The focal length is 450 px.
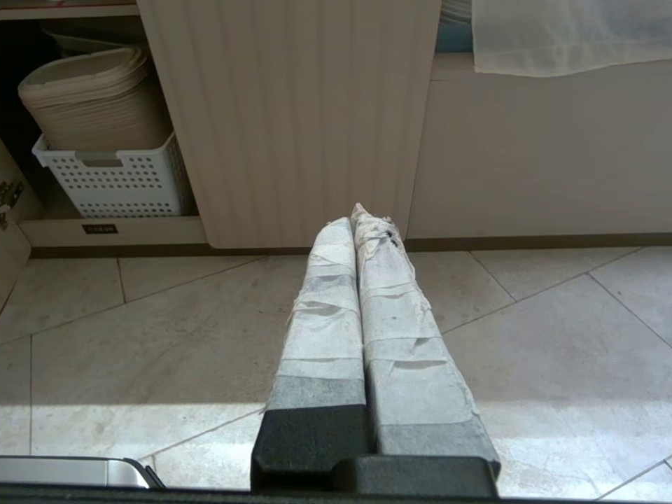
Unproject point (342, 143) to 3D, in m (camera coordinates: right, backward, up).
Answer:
(0.010, -0.756, 0.183)

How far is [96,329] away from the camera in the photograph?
85.6 cm

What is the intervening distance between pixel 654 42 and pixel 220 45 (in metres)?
0.65

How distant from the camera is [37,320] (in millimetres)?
873

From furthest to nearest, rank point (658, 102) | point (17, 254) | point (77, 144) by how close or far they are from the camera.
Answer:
1. point (17, 254)
2. point (77, 144)
3. point (658, 102)

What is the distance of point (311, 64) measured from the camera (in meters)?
0.66

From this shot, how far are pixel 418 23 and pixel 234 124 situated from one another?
31.5 centimetres

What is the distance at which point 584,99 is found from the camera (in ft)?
2.37

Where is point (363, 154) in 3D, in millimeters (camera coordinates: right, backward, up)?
(46, -774, 167)

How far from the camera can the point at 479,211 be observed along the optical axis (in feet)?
2.94

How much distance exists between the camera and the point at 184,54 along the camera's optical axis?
638mm

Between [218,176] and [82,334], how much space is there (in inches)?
16.18

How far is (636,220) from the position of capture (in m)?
0.92

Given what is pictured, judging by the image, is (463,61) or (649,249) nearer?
(463,61)

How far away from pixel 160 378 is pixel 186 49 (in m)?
0.55

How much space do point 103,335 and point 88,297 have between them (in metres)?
0.11

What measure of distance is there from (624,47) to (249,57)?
1.847 feet

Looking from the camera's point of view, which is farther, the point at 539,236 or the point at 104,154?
the point at 539,236

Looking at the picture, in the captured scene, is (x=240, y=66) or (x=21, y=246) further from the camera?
(x=21, y=246)

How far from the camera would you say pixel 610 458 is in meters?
0.69

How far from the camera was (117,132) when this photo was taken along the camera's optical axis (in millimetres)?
785

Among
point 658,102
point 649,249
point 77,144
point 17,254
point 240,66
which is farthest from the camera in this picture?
point 649,249

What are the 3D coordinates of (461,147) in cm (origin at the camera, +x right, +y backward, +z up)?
(21.5, -78.3, 18.0)
